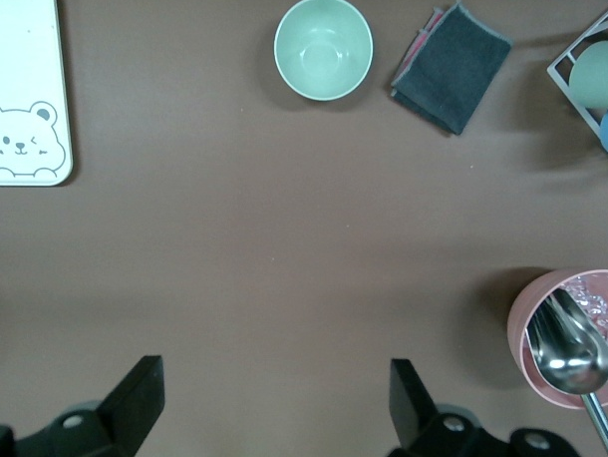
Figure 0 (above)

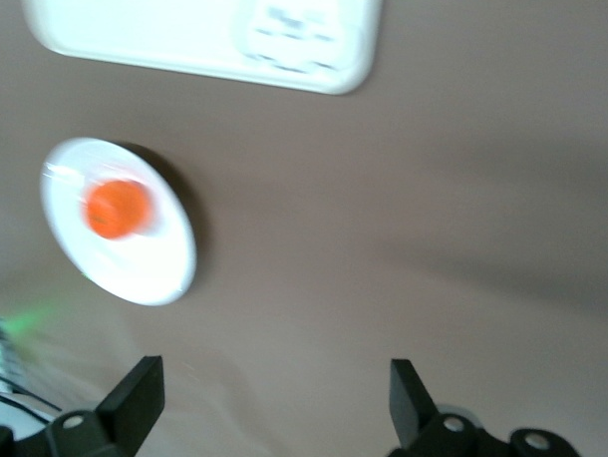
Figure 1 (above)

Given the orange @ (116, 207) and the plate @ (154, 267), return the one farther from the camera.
The plate
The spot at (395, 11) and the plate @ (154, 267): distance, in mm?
409 millimeters
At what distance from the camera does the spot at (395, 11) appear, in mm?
314 millimeters
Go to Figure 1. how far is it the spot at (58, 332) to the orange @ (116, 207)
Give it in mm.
407 millimeters
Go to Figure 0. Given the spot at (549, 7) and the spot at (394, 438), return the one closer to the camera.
The spot at (549, 7)
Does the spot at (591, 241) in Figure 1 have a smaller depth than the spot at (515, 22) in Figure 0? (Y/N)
Y
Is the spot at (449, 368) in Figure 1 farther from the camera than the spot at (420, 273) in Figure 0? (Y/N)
N
